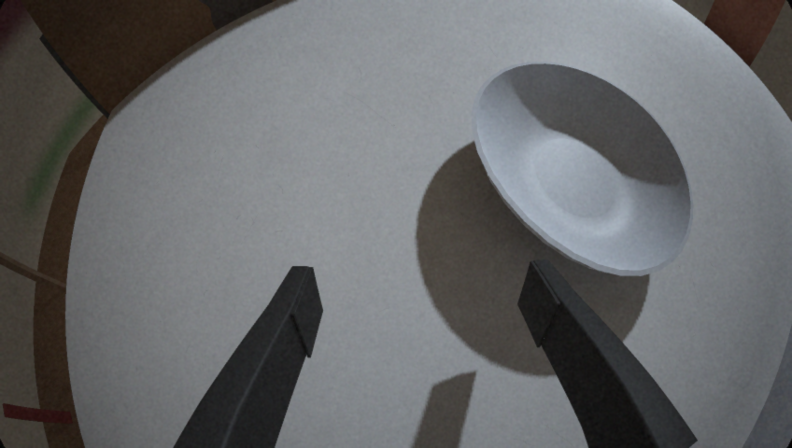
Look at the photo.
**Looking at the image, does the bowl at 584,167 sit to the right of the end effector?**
yes

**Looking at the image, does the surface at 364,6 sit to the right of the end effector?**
no

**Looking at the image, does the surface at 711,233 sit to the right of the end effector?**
yes

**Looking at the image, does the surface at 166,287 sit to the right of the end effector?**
no

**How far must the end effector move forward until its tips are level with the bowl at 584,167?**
3.3in

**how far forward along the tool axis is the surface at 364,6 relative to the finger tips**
13.7in

